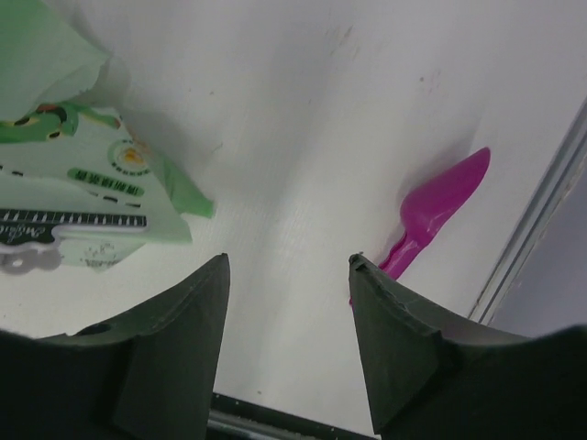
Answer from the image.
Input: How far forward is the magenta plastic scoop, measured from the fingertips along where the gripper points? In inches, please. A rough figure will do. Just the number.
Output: 7
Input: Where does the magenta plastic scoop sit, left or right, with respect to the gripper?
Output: right
